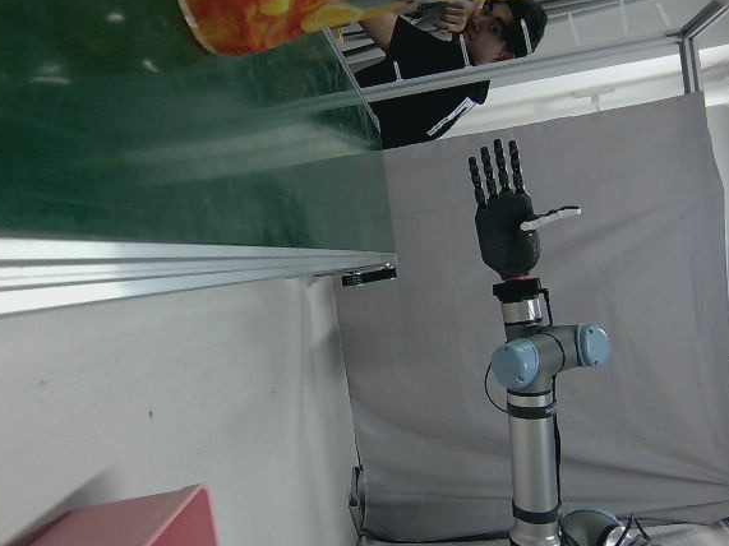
Report the depth value at the spot at pixel (174, 128). Roughly is fine. -> roughly 240 millimetres
Of the spot at pixel (201, 15) and the spot at pixel (146, 399), which has the smaller depth? -> the spot at pixel (201, 15)
Determine the distance from the spot at pixel (166, 345) to the spot at pixel (201, 15). Roughly is fine. -> roughly 418 millimetres
I'd like to know which is nearer the camera: the spot at pixel (166, 345) or the spot at pixel (655, 199). -> the spot at pixel (166, 345)
